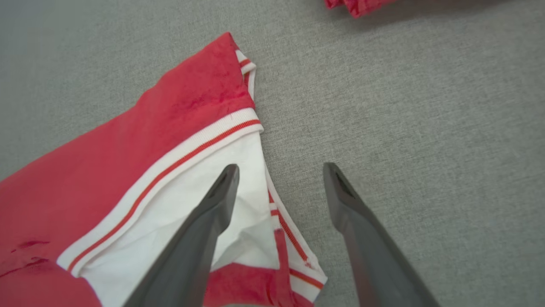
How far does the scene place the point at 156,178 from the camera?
0.14 m

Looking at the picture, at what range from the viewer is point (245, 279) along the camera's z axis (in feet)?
0.42

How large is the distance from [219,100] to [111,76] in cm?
12.5

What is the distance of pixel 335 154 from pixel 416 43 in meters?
0.10

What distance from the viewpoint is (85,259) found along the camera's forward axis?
14.5 centimetres

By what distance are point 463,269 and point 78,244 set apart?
253mm

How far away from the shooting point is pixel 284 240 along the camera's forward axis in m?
0.13

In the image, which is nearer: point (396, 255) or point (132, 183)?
point (396, 255)

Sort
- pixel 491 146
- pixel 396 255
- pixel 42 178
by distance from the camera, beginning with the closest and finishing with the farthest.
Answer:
pixel 396 255 < pixel 491 146 < pixel 42 178

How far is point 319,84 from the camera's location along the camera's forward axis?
14.8cm

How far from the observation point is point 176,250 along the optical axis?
0.201 ft

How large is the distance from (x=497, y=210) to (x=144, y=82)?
26.8 cm

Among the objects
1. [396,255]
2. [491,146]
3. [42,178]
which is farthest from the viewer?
[42,178]

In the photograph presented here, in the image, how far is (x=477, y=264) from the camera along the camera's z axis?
0.12 metres

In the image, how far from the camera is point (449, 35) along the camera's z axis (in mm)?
140

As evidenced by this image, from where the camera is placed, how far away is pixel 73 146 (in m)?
0.18

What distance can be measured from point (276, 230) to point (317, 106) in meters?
0.09

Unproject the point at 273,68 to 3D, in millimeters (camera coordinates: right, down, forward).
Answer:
(2, -62, 157)

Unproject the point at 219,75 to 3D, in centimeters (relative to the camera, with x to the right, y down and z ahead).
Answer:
(-3.5, -5.2, 14.4)

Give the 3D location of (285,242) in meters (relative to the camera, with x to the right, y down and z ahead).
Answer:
(0.009, 0.056, 0.130)

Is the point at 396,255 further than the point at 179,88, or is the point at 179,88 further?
the point at 179,88

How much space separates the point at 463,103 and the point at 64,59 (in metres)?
0.36

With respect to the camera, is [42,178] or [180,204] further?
[42,178]
